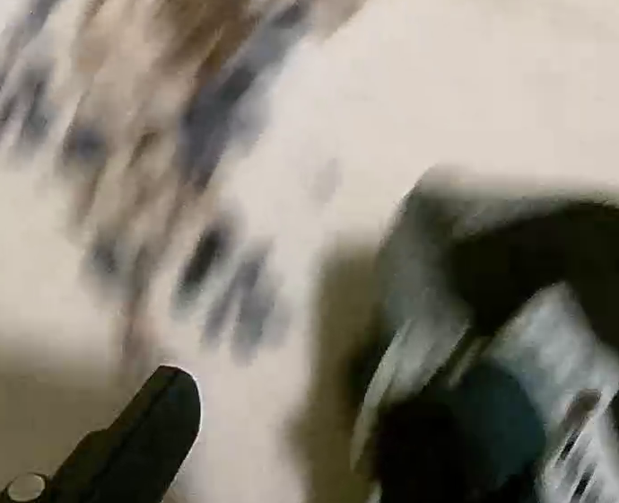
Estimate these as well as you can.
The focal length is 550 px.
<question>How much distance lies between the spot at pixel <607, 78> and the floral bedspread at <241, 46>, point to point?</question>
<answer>roughly 155 millimeters</answer>
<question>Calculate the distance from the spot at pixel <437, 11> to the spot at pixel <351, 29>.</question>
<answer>It comes to 39 millimeters.</answer>
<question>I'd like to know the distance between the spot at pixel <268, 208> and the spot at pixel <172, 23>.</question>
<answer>The distance is about 95 millimeters.</answer>
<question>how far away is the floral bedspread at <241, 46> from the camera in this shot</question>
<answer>I'd estimate 212 millimeters.</answer>
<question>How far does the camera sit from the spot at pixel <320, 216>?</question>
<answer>Looks like 191 millimeters.</answer>
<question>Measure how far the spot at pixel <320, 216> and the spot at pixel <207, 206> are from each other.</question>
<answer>Around 40 millimeters, point to point.</answer>
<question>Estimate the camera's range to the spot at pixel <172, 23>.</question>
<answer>About 217 millimeters.</answer>
